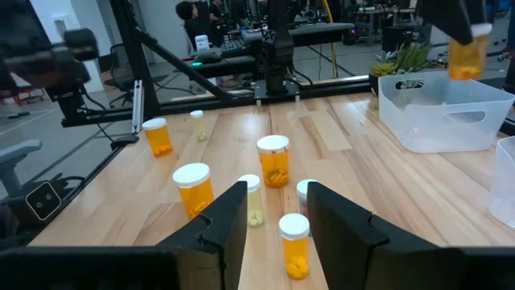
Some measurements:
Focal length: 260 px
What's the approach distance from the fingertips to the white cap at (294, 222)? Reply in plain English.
Ignoring sideways offset, the white cap at (294, 222) is ahead of the fingertips along the approach axis by 9.5 centimeters.
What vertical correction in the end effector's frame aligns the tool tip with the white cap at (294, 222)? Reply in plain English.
For the arm to point straight at the white cap at (294, 222), its up/down shift in the gripper frame is 8.9 centimeters down.
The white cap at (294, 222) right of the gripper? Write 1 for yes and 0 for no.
1
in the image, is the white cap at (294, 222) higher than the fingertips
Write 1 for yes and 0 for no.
0.
